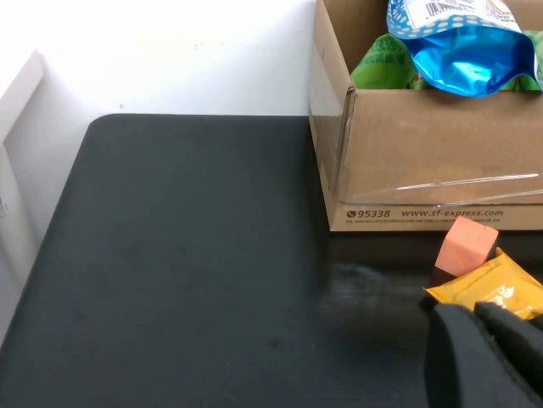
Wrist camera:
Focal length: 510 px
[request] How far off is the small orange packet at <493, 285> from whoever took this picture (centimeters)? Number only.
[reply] 40.9
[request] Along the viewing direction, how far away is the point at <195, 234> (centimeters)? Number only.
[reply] 48.7
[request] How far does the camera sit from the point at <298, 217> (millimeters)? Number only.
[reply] 510
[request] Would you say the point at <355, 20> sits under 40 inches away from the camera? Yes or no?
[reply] yes
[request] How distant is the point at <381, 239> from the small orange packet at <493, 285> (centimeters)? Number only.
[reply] 11.1
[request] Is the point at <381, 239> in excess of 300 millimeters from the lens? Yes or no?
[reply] yes
